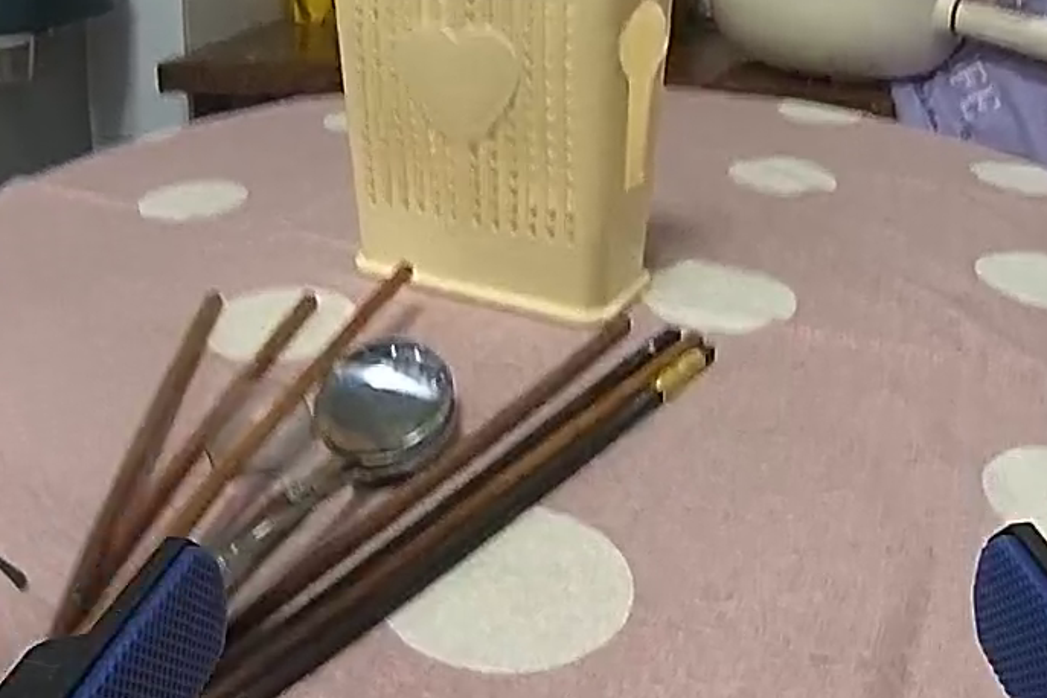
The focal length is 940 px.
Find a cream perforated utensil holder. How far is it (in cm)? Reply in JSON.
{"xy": [497, 52], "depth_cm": 36.4}
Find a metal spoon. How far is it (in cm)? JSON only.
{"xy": [387, 403], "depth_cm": 29.7}
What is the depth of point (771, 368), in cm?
36.3
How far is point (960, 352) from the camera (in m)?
0.376
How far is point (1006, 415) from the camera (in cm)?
33.0
